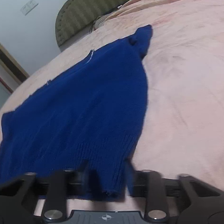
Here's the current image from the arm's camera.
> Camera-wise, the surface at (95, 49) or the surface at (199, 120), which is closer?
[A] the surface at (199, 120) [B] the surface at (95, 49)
A
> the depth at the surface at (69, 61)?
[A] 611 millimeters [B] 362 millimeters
A
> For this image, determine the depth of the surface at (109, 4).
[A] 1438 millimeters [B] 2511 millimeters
A
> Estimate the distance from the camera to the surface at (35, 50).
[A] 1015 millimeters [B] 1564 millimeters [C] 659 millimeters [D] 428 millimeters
B
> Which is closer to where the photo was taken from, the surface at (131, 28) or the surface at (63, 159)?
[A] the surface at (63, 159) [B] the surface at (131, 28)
A
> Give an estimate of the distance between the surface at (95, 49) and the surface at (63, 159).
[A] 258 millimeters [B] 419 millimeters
B
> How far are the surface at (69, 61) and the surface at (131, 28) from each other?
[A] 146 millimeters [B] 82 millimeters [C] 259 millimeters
C
